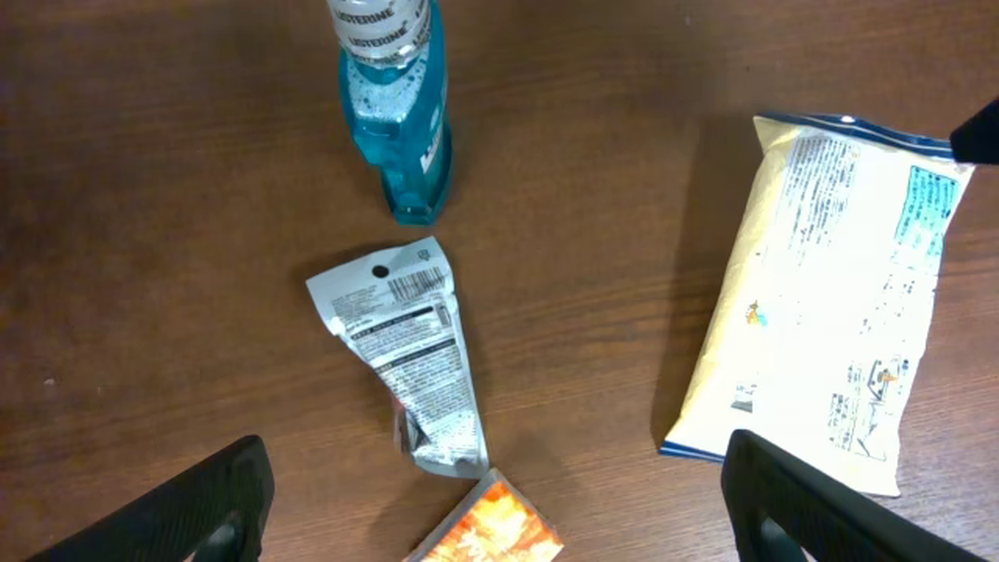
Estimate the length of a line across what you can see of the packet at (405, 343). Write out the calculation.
Physical size ≈ 13.5 cm
Opposite edges: (370, 254), (457, 476)
Size in pixels = sqrt((457 - 370)^2 + (476 - 254)^2) = 238 px
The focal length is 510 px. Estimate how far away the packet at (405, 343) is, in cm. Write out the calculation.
Depth = focal length * physical size / size in pixels = 510 * 13.5 / 238 = 28.9 cm
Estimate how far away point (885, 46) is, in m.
0.356
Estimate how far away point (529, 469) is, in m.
0.296
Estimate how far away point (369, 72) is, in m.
0.177
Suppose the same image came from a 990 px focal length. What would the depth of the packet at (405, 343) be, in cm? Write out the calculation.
Depth = focal length * physical size / size in pixels = 990 * 13.5 / 238 = 56.2 cm
